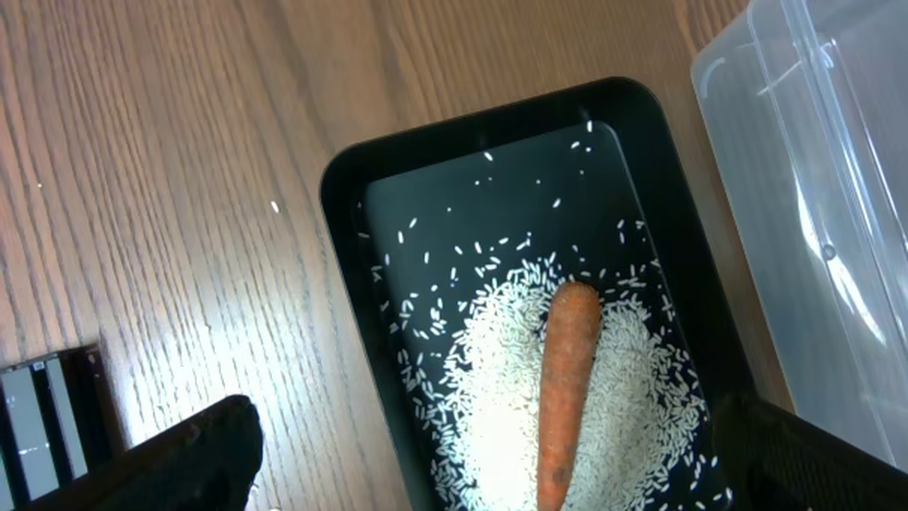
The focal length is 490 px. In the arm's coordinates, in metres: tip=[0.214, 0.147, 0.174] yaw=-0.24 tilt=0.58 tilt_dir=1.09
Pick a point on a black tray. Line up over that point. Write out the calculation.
Black tray: pixel (405, 176)
Spot straight below the gripper: (431, 342)
Error right in the picture ~ -0.017 m
Error up in the picture ~ 0.094 m
Picture right, in the arm's axes = (cos(yaw), sin(yaw)) = (cos(-0.24), sin(-0.24)) = (0.971, -0.238)
Picture up, in the arm's axes = (-sin(yaw), cos(yaw)) = (0.238, 0.971)
Move = error right * picture right + error up * picture up = -0.017 * (0.971, -0.238) + 0.094 * (0.238, 0.971) = (0.006, 0.095) m
New position = tip + move = (0.214, 0.147) + (0.006, 0.095) = (0.220, 0.242) m
Length of the move = sqrt(0.006**2 + 0.095**2) = 0.095 m
Lined up before moving (within 0.02 m)? 0.095 >= 0.02, so no
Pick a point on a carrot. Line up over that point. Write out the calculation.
Carrot: pixel (575, 307)
Spot straight below the gripper: (431, 342)
Error right in the picture ~ 0.074 m
Error up in the picture ~ 0.020 m
Picture right, in the arm's axes = (cos(yaw), sin(yaw)) = (cos(-0.24), sin(-0.24)) = (0.971, -0.238)
Picture up, in the arm's axes = (-sin(yaw), cos(yaw)) = (0.238, 0.971)
Move = error right * picture right + error up * picture up = 0.074 * (0.971, -0.238) + 0.020 * (0.238, 0.971) = (0.077, 0.002) m
New position = tip + move = (0.214, 0.147) + (0.077, 0.002) = (0.291, 0.149) m
Length of the move = sqrt(0.077**2 + 0.002**2) = 0.077 m
Lined up before moving (within 0.02 m)? 0.077 >= 0.02, so no
